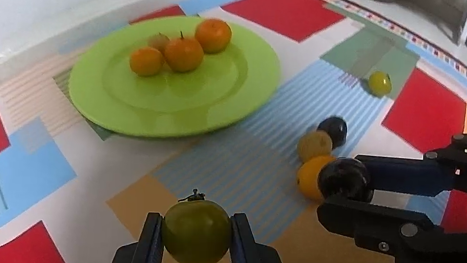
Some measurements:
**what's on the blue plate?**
the plate is green, with small orange tomatoes on it

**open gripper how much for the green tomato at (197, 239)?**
3.0 cm

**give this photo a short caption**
robot gripper sorting small round produce

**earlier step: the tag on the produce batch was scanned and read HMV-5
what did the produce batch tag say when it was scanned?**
the tag read HMV-5.

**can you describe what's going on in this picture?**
a black gripper is at the bottom of the view with a round green fruit or tomato between its fingers, over a table covered in a colorful patchwork pattern. a green plate holds a few small orange tomatoes, and more small round items sit on the table to the right. another black mechanical part reaches in from the right side.

